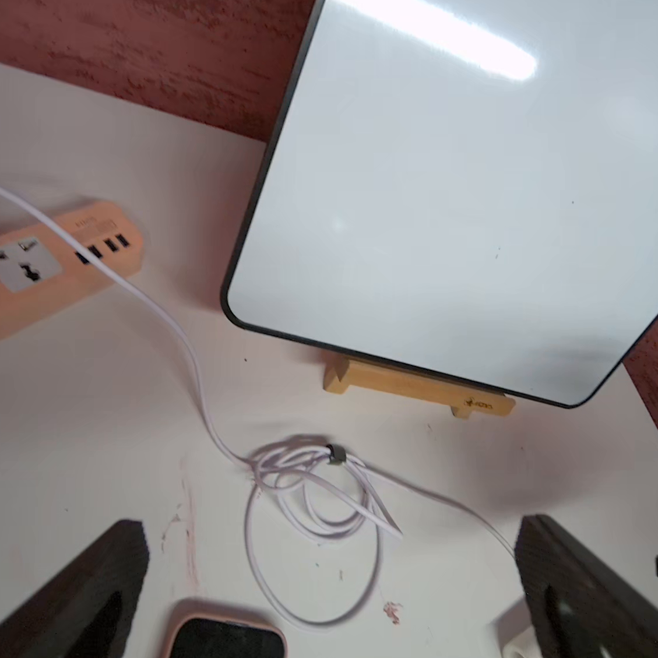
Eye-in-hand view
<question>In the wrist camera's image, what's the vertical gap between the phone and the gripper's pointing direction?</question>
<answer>Down: 181 millimeters.</answer>
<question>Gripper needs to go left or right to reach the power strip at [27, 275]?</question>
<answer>Left.</answer>
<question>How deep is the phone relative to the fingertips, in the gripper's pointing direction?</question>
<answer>64 millimeters.</answer>
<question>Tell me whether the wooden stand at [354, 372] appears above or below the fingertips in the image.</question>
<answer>Above.</answer>
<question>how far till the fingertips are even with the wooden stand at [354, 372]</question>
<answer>205 millimeters.</answer>
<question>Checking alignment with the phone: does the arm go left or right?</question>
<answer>Left.</answer>
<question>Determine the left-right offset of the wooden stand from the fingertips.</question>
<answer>Right: 18 millimeters.</answer>
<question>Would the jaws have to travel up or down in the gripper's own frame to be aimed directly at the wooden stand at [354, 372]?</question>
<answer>Down.</answer>
